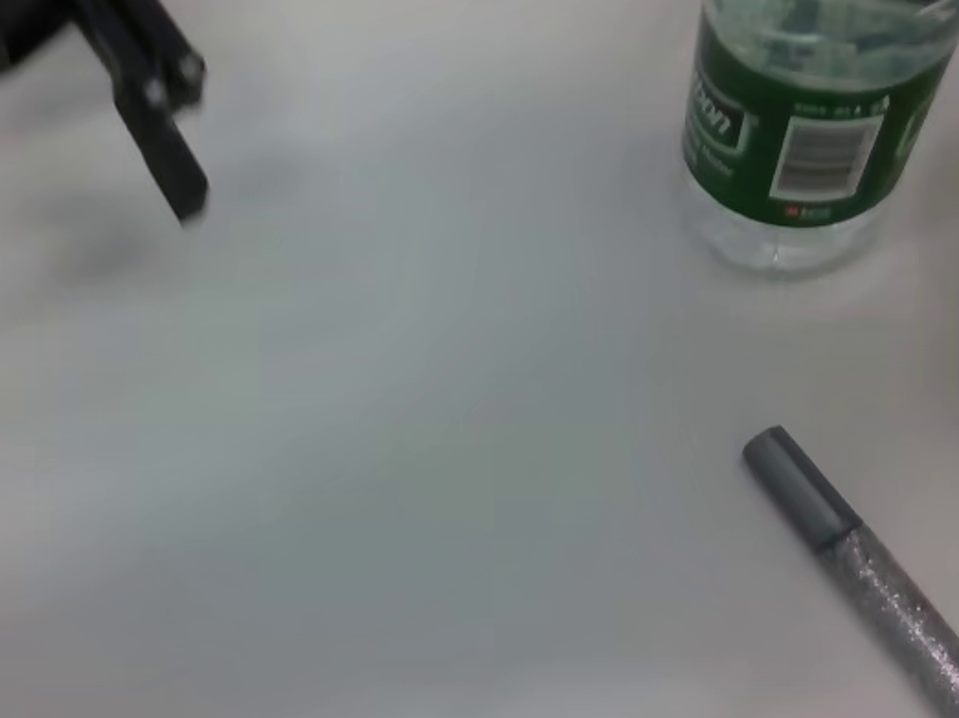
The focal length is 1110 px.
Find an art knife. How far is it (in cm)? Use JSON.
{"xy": [873, 581], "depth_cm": 26.8}
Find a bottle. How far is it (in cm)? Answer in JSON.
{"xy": [809, 112], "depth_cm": 25.8}
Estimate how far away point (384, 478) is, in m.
0.307
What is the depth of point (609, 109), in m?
0.353
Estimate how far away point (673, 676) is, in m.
0.274
